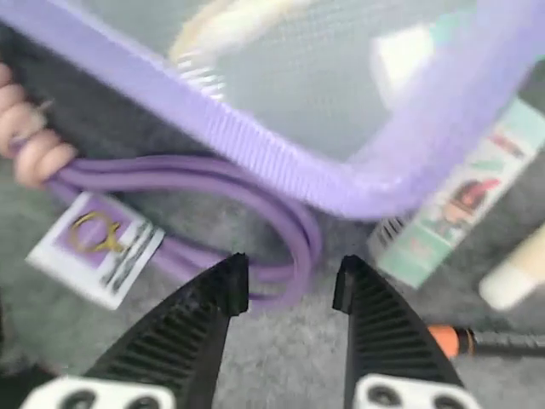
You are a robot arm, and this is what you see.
Prompt: Give your best guess for how wide the white cap at pixel (507,285) is. No need to be exact.
Response: 16 millimeters.

Prompt: distance camera the white cap at pixel (507,285)
No need to be exact.
Response: 128 millimeters.

Prompt: How far back from the lens is the marker? No need to be exact.
Response: 136 millimeters.

Prompt: Find the real distance, not the image one, between the marker at pixel (456,341) and the white cap at pixel (507,285). No need to be exact.
Response: 26 millimeters.

